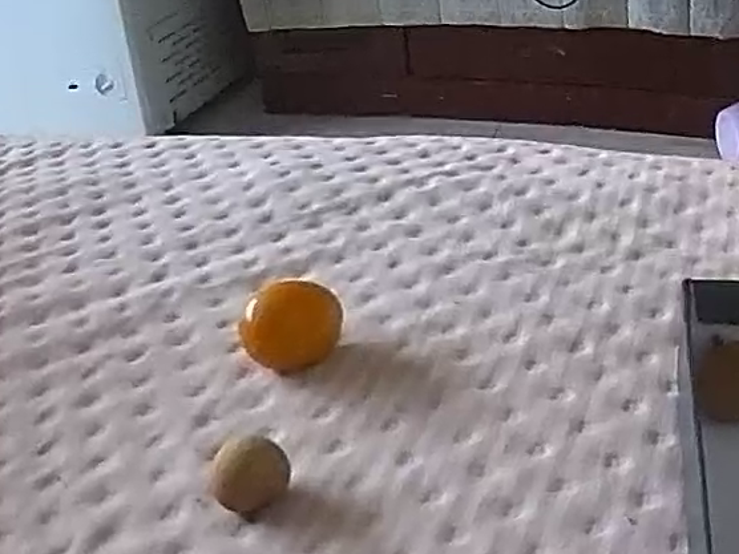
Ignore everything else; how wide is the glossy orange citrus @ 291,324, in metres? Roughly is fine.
The physical width of the glossy orange citrus @ 291,324 comes out to 0.04m.

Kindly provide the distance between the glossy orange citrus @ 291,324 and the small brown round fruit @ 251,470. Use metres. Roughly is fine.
Taking depth into account, the glossy orange citrus @ 291,324 and the small brown round fruit @ 251,470 are 0.08m apart.

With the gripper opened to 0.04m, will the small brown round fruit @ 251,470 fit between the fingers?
Yep.

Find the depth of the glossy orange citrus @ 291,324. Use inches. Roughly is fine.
The glossy orange citrus @ 291,324 appears at a camera distance of 14in.

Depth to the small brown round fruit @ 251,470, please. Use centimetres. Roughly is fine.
The small brown round fruit @ 251,470 is at a depth of 30cm.

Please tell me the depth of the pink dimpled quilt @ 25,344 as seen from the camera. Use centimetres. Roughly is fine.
The pink dimpled quilt @ 25,344 lies at roughly 41cm from the camera.

